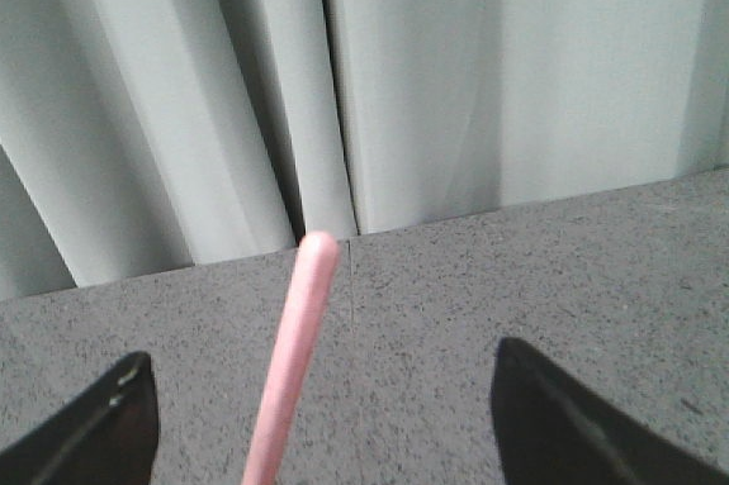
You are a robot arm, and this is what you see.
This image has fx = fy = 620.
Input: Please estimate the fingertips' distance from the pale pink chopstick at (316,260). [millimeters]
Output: 30
